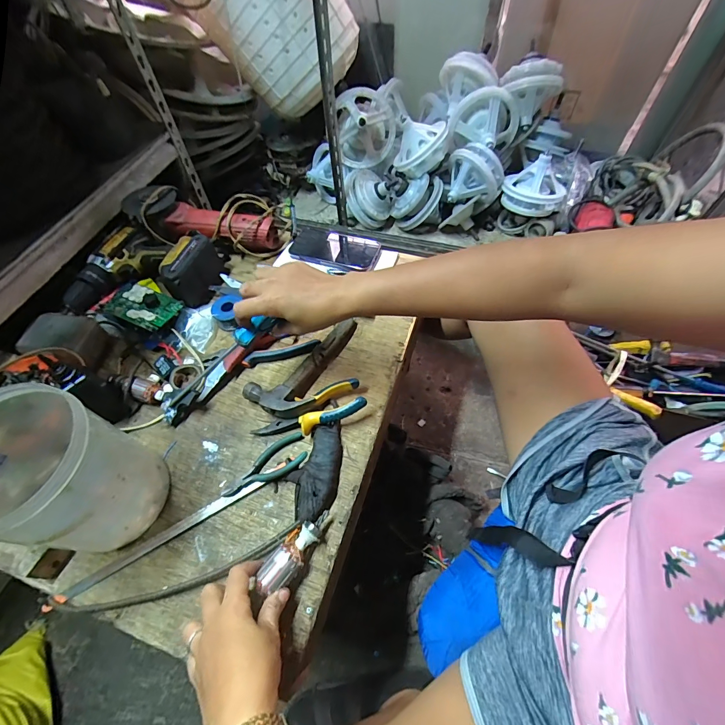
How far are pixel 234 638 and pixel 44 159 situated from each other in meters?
0.82

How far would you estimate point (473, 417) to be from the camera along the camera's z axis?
33.32 inches

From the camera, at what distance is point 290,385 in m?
0.50

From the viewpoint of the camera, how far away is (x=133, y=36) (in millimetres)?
645

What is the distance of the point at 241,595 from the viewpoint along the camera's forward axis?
34.1 cm

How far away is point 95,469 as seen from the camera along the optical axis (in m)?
0.33

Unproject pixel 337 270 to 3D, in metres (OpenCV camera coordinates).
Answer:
(-0.046, -0.166, 0.650)

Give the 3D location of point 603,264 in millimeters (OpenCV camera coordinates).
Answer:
(193, -79, 288)

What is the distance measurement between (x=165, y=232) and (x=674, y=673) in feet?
2.68

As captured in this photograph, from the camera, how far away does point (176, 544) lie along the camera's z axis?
426 millimetres

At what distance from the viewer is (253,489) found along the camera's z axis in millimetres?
455

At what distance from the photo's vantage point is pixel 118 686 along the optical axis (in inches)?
24.13

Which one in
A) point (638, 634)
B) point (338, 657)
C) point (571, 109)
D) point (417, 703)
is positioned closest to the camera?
point (638, 634)

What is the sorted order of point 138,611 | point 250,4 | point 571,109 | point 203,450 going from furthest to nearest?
point 571,109 → point 250,4 → point 203,450 → point 138,611

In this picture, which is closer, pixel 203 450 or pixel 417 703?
pixel 417 703

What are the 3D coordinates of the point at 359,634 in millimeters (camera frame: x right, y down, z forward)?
(-5, 483, 635)

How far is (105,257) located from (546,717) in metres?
0.84

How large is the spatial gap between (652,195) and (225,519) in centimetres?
114.7

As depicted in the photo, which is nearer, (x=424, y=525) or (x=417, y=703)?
(x=417, y=703)

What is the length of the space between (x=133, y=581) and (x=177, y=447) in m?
0.16

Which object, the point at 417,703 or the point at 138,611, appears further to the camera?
the point at 138,611

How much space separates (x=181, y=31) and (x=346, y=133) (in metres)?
0.41

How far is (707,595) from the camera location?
0.18 meters
